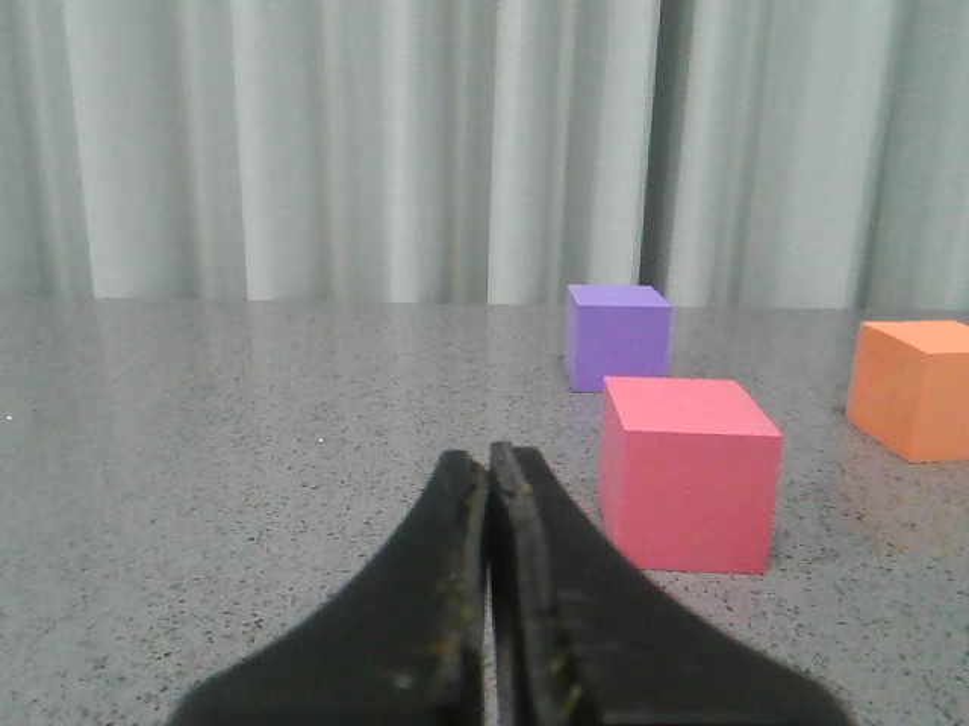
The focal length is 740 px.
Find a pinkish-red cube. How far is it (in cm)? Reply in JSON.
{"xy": [689, 474], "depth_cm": 28.6}
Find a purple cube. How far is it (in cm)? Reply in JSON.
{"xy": [616, 338], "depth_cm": 48.0}
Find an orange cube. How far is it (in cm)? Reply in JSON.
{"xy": [912, 387], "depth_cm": 39.5}
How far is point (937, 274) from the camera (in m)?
0.730
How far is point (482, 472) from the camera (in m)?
0.113
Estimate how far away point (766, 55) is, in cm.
67.7
